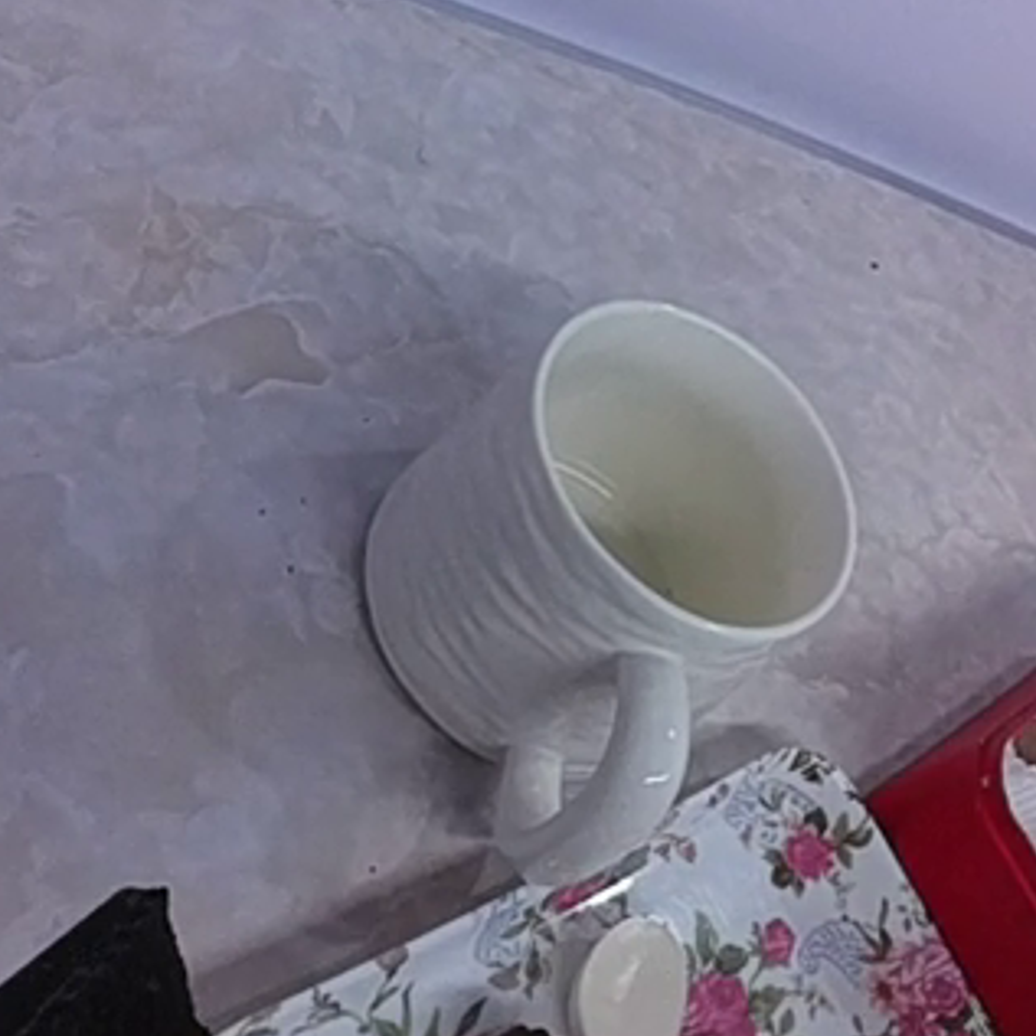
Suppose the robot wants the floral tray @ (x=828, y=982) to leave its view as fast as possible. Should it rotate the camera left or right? left
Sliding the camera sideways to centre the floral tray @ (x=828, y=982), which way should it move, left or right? right
